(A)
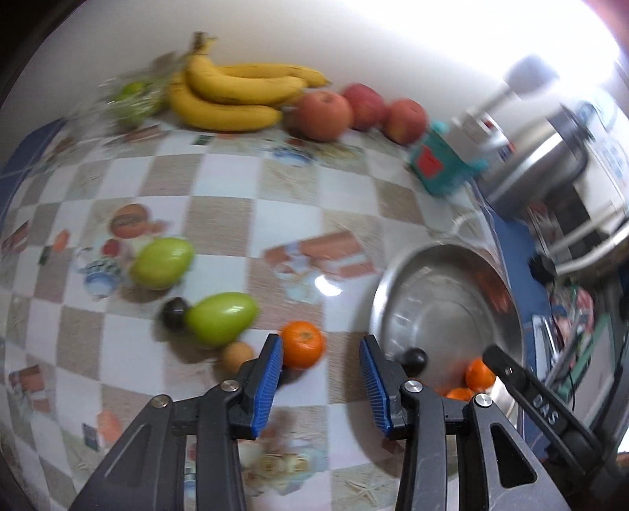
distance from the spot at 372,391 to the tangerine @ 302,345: 8 cm
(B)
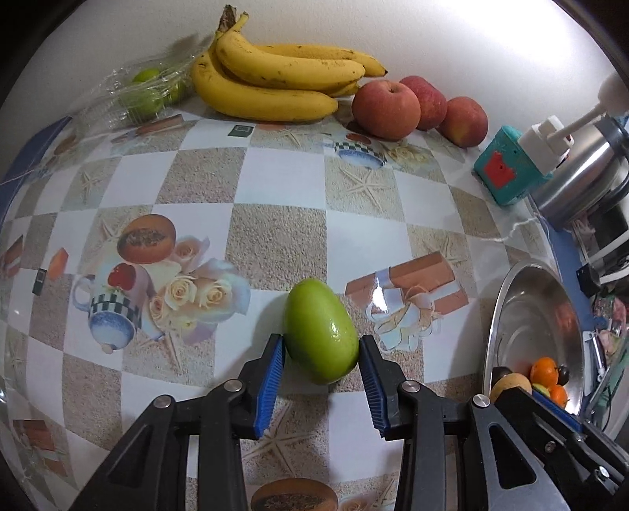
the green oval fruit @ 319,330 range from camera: 11 cm
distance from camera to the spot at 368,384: 10 cm
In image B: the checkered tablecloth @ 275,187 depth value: 17 cm
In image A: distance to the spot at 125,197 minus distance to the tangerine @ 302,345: 3 cm
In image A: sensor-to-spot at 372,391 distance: 9 cm
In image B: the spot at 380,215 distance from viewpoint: 18 cm
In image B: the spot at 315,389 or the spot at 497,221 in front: The spot at 315,389
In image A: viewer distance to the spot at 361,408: 18 cm
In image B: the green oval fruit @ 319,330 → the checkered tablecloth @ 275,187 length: 11 cm
